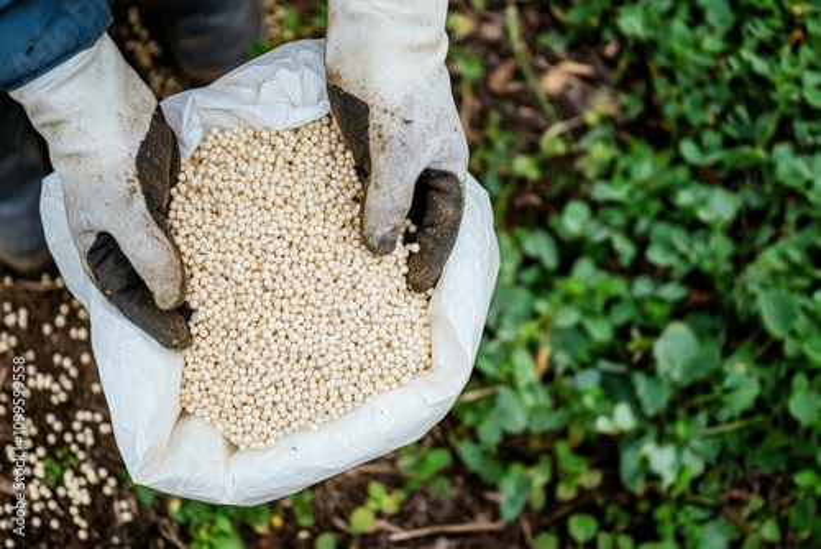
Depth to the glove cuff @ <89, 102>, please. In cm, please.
Estimated at 87 centimetres.
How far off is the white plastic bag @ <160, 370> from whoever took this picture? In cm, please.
I'd say 91 centimetres.
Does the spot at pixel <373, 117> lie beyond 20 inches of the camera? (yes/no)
Yes
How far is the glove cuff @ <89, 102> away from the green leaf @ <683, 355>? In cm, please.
55 centimetres
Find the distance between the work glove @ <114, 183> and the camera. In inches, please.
Maybe 34 inches.
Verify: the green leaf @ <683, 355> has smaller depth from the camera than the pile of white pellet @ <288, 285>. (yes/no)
No
